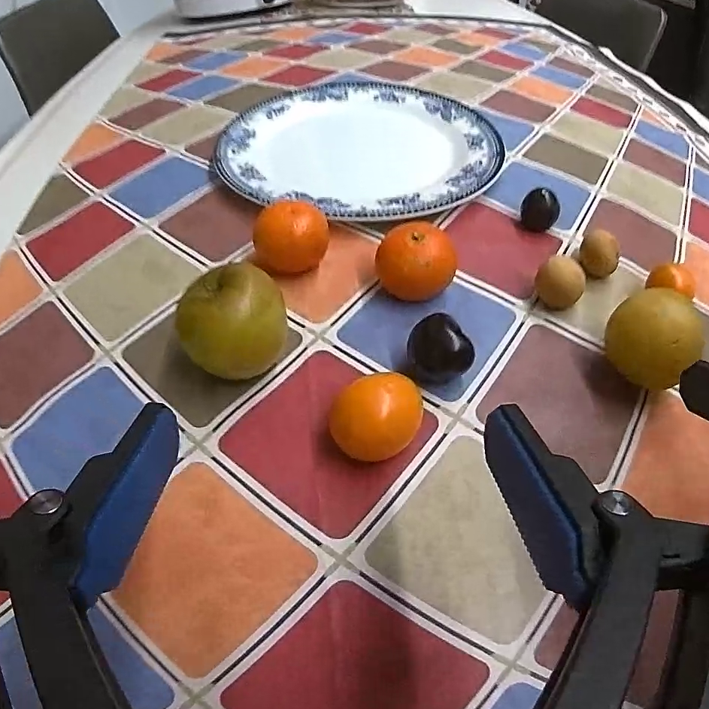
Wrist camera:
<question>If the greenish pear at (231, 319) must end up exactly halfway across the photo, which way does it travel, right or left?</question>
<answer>right</answer>
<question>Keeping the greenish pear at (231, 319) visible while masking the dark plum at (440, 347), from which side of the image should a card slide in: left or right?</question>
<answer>right</answer>
